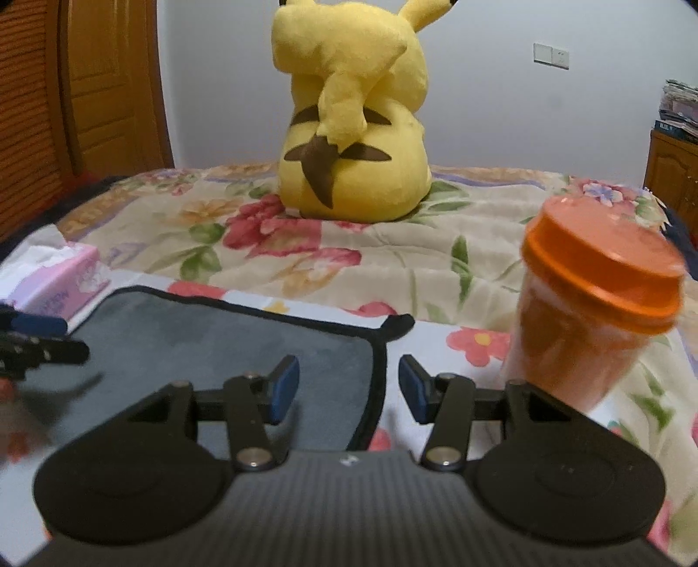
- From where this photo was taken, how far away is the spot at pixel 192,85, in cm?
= 134.9
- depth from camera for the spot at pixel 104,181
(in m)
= 0.696
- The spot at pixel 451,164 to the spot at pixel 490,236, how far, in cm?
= 106.6
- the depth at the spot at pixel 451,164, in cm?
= 134.1
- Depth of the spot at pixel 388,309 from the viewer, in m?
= 0.314
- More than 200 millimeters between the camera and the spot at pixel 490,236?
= yep
